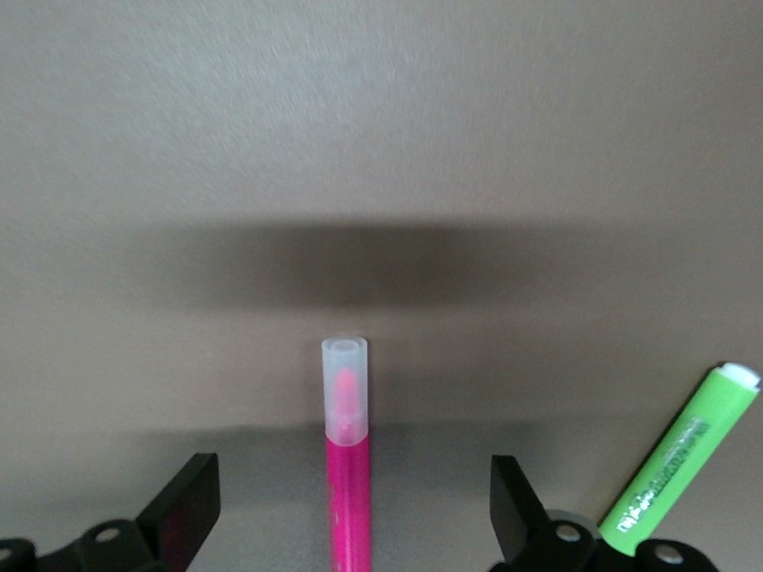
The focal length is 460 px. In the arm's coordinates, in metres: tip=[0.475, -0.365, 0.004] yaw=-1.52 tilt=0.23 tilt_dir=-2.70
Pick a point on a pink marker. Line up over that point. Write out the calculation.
Pink marker: at (347, 471)
Spot straight below the gripper: (356, 462)
Gap right in the picture: about -0.003 m
Gap up in the picture: about -0.003 m
Picture right, in the arm's axes = (cos(yaw), sin(yaw)) = (cos(-1.52), sin(-1.52)) = (0.051, -0.999)
Picture up, in the arm's axes = (-sin(yaw), cos(yaw)) = (0.999, 0.051)
Move = gap right * picture right + gap up * picture up = -0.003 * (0.051, -0.999) + (-0.003) * (0.999, 0.051) = (-0.003, 0.003) m
New position = tip + move = (0.475, -0.365) + (-0.003, 0.003) = (0.472, -0.362) m
Distance to move = sqrt((-0.003)^2 + 0.003^2) = 0.004 m
Lined up already (within 0.02 m)? 0.004 < 0.02, so yes
